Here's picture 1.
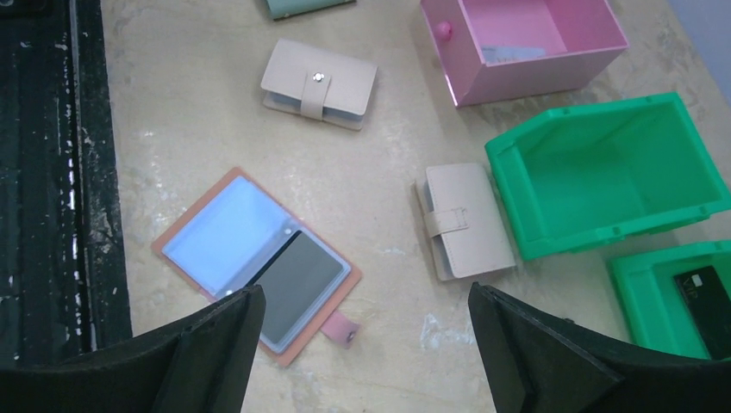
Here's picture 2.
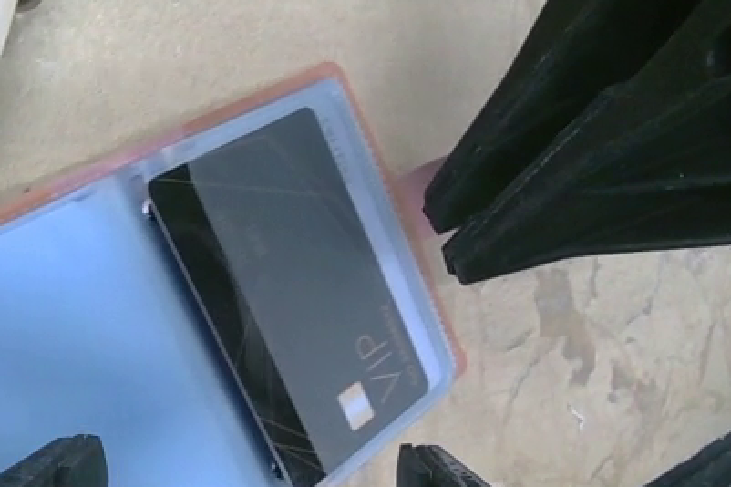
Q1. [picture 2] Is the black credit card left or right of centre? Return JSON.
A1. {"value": "left"}

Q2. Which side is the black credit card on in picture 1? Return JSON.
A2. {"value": "right"}

